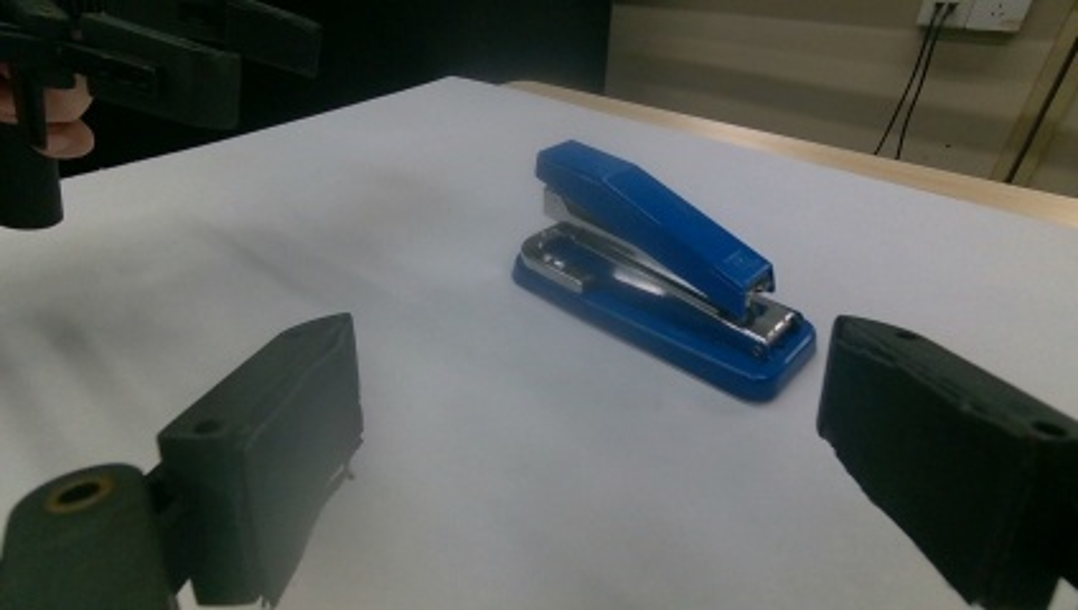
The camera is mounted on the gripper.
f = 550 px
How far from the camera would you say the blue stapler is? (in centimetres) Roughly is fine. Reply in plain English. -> From the lens, the blue stapler is about 23cm away.
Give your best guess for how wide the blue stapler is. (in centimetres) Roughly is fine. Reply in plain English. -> The width across the blue stapler works out to 6cm.
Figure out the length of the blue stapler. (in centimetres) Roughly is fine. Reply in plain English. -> The object referred to as the blue stapler is roughly 13cm long.
